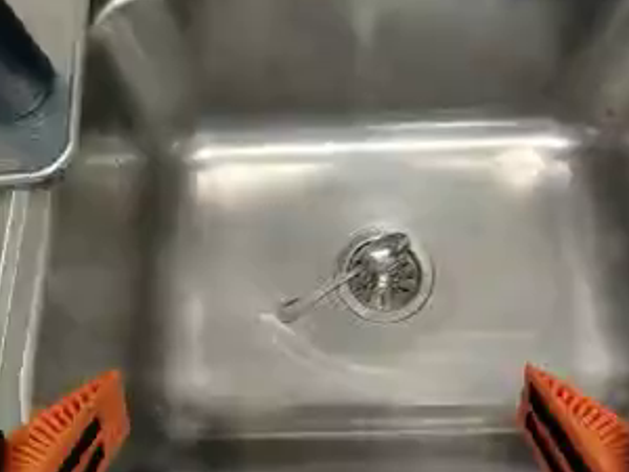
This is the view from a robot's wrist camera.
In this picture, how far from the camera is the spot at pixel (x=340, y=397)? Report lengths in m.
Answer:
approx. 0.517 metres
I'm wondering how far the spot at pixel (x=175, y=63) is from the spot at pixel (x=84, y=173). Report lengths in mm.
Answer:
approx. 166 millimetres
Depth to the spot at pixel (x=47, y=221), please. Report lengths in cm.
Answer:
approx. 36.9 centimetres
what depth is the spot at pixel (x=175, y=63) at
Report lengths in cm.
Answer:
approx. 51.5 centimetres
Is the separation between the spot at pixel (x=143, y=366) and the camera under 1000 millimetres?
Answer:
yes
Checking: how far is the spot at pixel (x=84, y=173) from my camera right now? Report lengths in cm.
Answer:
approx. 41.0 centimetres
